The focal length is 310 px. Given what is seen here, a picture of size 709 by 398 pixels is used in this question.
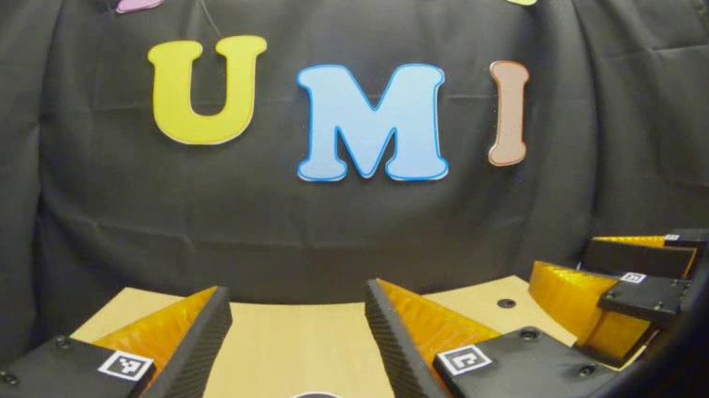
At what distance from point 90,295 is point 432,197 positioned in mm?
1169

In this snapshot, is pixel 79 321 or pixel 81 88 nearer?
pixel 81 88

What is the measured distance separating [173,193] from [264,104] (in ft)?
1.20

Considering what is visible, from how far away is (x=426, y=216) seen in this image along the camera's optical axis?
2.669ft

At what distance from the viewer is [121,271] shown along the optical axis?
27.53 inches

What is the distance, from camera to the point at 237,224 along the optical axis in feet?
2.41

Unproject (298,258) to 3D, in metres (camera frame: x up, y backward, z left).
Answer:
(-0.185, -0.780, 0.141)

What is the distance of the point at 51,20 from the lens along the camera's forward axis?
0.42 meters

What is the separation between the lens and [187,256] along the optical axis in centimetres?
72.7

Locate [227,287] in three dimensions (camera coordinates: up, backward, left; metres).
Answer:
(-0.297, -0.761, 0.338)

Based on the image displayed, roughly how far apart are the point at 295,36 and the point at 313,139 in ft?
1.02

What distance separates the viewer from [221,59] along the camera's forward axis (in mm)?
628

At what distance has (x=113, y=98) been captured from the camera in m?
0.58

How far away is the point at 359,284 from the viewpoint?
821mm

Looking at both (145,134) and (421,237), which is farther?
(421,237)

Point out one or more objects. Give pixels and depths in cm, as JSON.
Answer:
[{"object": "wooden desktop", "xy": [265, 360], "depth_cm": 49.9}]

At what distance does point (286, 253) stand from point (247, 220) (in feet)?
0.47

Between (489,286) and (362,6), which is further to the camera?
(489,286)
